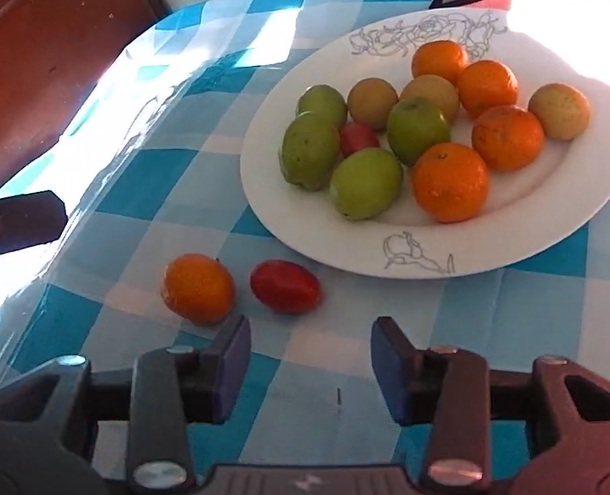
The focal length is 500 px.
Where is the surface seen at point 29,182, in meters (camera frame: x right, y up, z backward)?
(-0.231, 0.051, -0.374)

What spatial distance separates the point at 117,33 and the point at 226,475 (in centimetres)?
48.0

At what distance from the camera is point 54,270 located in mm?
286

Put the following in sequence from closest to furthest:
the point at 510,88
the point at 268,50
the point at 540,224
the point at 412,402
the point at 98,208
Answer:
the point at 412,402
the point at 540,224
the point at 510,88
the point at 98,208
the point at 268,50

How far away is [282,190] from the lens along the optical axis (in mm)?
240

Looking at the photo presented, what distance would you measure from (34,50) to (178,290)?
0.983 ft

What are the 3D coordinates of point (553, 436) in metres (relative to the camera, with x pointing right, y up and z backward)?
(0.037, -0.029, -0.065)

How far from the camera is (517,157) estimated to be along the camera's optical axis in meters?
0.19

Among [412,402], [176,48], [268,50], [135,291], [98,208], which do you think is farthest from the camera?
[176,48]

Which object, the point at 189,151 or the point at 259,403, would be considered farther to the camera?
the point at 189,151

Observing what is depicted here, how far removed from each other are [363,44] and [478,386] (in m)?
0.27

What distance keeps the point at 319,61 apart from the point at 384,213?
135 millimetres

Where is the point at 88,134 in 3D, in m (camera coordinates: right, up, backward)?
(-0.183, 0.093, -0.388)

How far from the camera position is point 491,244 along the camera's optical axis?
0.18 m

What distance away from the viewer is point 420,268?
0.606ft

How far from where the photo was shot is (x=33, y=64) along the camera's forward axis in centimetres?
36.6

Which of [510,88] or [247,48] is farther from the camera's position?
[247,48]

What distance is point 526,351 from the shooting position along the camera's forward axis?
0.549ft

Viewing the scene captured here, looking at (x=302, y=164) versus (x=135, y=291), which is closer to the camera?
(x=302, y=164)

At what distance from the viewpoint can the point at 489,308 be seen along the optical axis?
0.18 m

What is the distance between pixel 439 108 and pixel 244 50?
208mm

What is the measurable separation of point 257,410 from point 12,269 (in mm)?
224

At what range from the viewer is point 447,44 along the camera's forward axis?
238 millimetres
